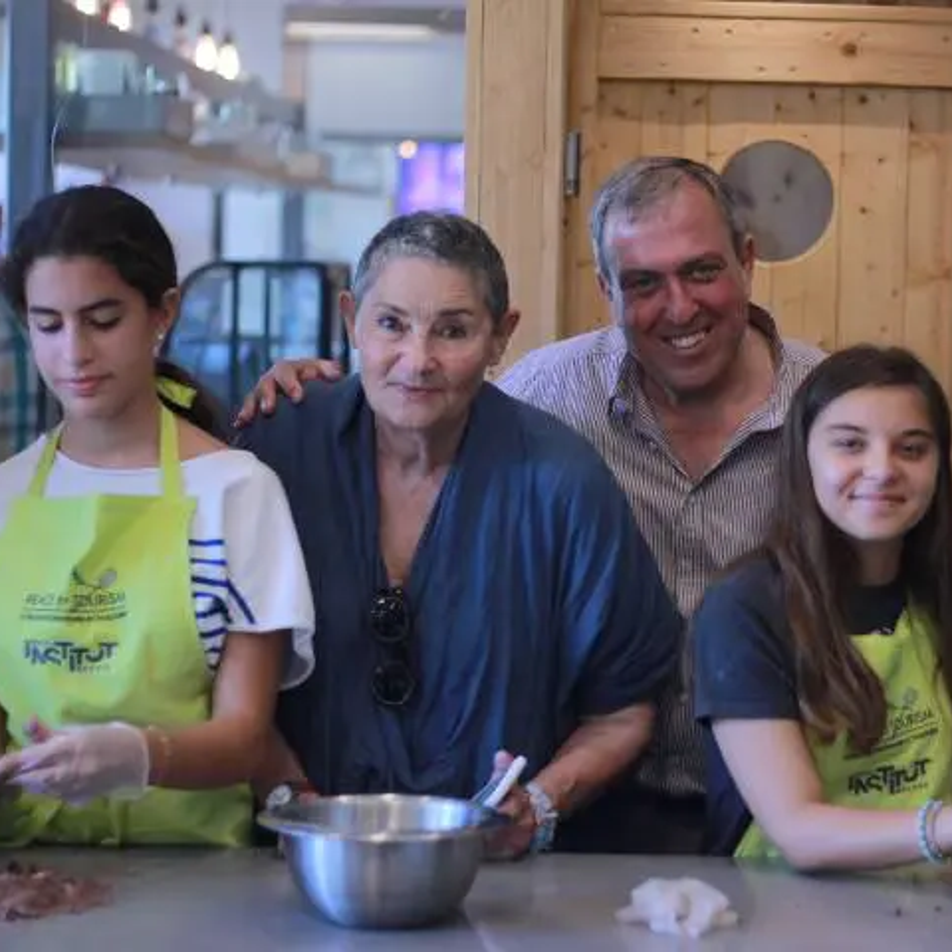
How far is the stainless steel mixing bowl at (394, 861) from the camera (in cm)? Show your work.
Edge pixels: (257, 817), (500, 817)
Actual size ~ 21.3 cm
Size in pixels = 500 - 257 = 243 px
Focal length ~ 1910 px
Depth = focal length * actual size / size in pixels = 1910 * 21.3 / 243 = 167.4 cm
